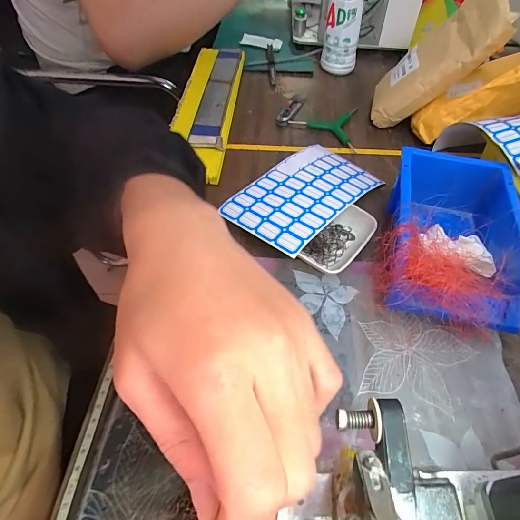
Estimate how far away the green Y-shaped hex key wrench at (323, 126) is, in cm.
56.2
